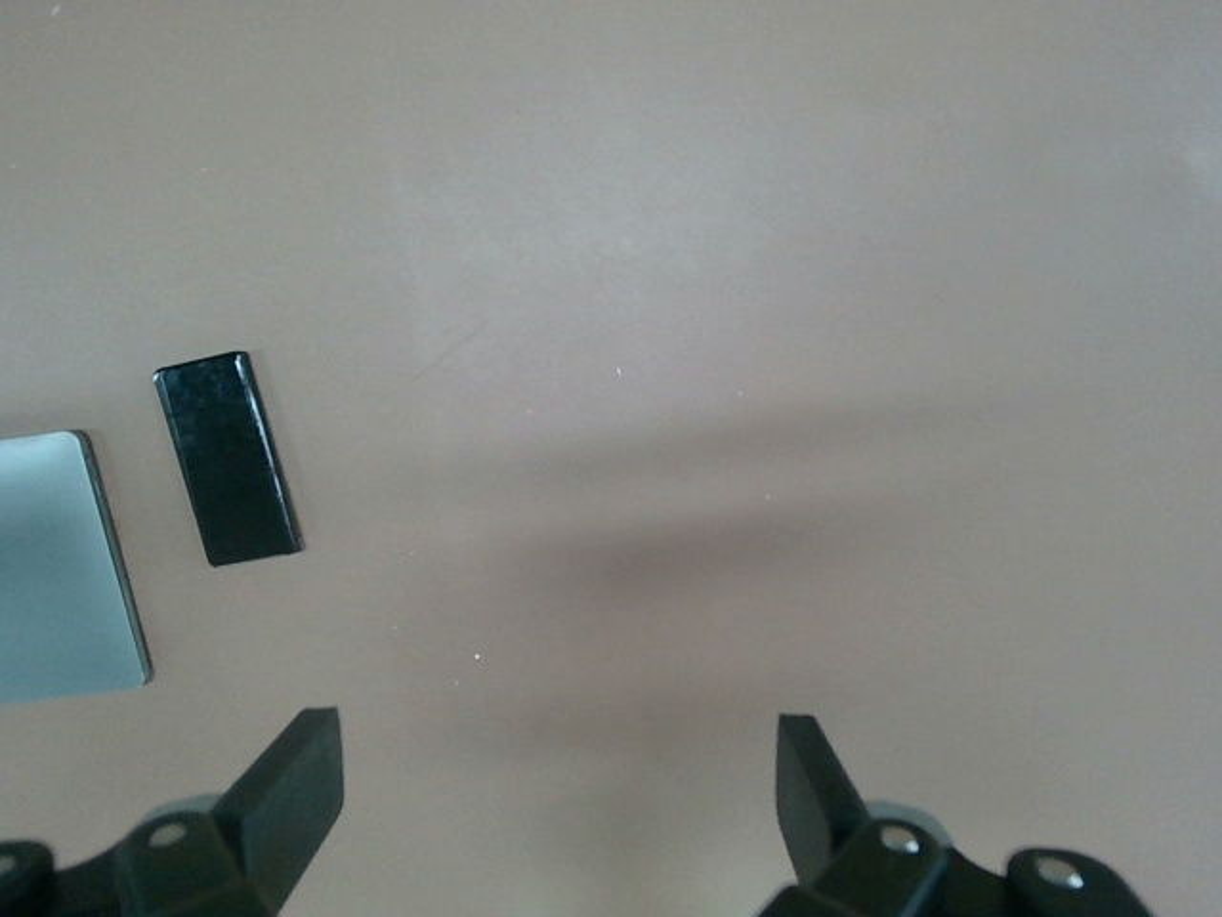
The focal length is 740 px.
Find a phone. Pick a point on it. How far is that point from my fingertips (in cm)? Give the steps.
Where the fingertips would meet: at (567, 730), depth ~ 16.4 cm
Phone: at (226, 461), depth ~ 55.9 cm
Ahead = object depth - fingertip depth = 55.9 - 16.4 = 39.5 cm
Right of the fingertips ~ -28.6 cm
Down from the fingertips ~ -6.0 cm
Straight-line distance = sqrt(ahead**2 + right**2 + down**2) = sqrt(39.5**2 + (-28.6)**2 + (-6.0)**2) = 49.1 cm
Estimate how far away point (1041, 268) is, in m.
0.514
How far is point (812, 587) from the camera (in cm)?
56.2
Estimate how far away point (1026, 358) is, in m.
0.526
